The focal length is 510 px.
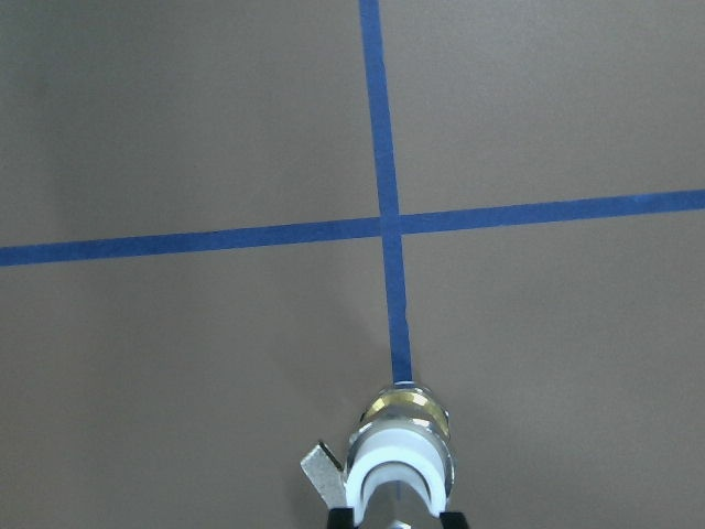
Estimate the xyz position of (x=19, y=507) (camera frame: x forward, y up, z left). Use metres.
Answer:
(0.271, -0.132, 0.179)

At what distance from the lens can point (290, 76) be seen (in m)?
0.259

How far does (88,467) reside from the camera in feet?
0.883

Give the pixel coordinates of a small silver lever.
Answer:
(321, 471)

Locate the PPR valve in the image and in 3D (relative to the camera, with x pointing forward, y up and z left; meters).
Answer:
(396, 445), at (0.189, -0.068, -0.016)

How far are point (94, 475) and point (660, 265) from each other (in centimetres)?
31.2

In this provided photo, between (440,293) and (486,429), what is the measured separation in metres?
0.073

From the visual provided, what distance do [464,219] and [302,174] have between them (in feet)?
0.281

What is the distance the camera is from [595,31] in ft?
0.827

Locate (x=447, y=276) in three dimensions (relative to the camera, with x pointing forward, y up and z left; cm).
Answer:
(25.8, -0.7, -4.8)

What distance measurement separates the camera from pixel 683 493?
0.840ft

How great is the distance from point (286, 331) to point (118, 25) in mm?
180

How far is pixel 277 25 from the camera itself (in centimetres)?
25.9

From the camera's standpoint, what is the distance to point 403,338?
0.260m

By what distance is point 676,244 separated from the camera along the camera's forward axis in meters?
0.253

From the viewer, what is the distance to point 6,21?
0.265 m
